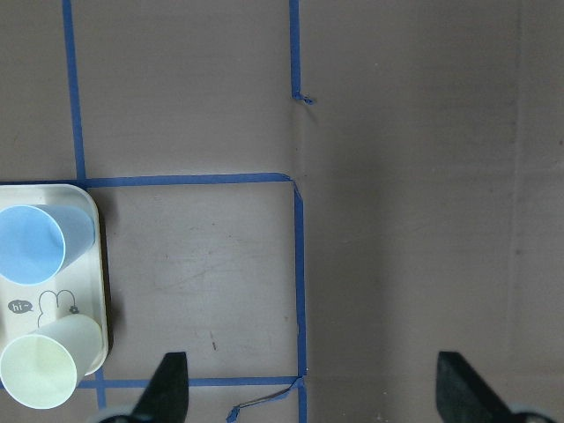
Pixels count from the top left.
(1) how should u move the fingers to reach the white cup at pixel (x=44, y=365) (side, height, depth)
Reply in plain English.
Solution: The fingertips need to go 11.0 inches left, 5.6 inches down and 10.7 inches forward.
(2) Distance from the jaw tips to the light blue cup at pixel (x=44, y=238) along the approach axis? Reply in plain English.
Solution: Roughly 11.5 inches ahead of the tips.
(3) Is the light blue cup at pixel (x=44, y=238) found on the right side of the jaws from the camera's view? Return a boolean.
Solution: False
